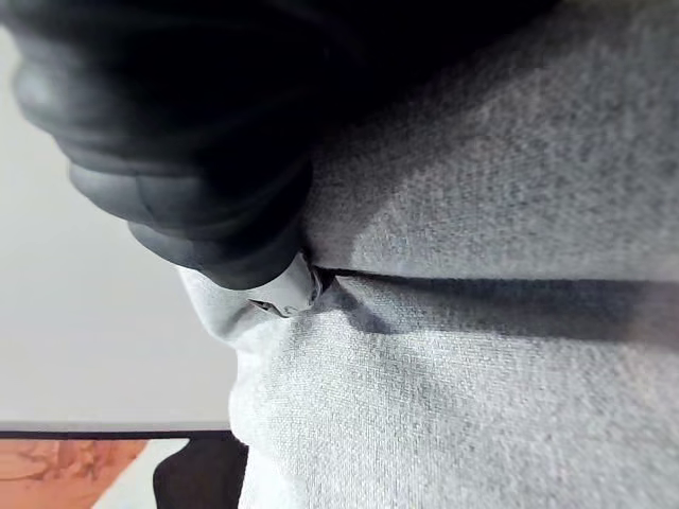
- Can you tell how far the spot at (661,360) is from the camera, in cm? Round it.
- Approx. 4 centimeters
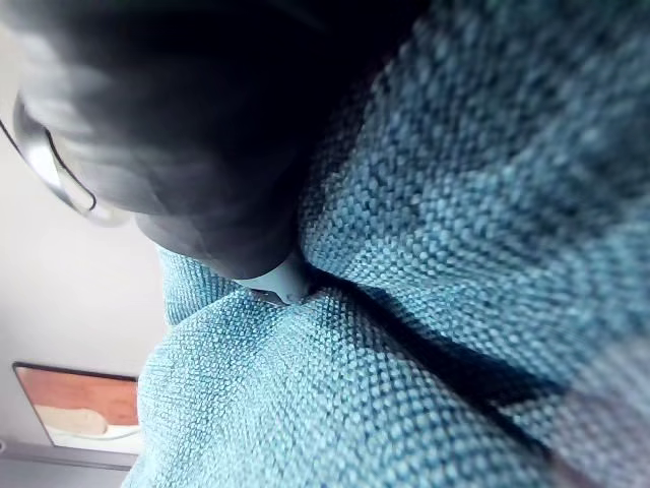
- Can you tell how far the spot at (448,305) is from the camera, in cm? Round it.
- Approx. 6 centimeters
